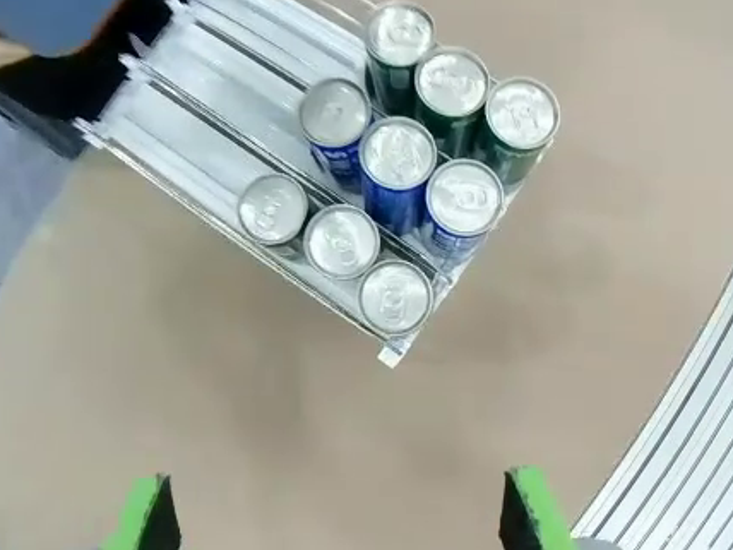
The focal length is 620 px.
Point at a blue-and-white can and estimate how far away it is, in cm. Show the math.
Location: (396, 148)
Endpoints: (363, 175), (430, 175)
Apparent size = 430 - 363 = 67 px
True size ~ 4.5 cm
Depth = focal length * true size / apparent size = 620 * 4.5 / 67 = 41.6 cm
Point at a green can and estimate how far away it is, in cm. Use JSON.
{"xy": [449, 79], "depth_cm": 40.7}
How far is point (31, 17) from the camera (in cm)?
28.4
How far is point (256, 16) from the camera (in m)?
0.57
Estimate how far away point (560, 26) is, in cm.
54.0
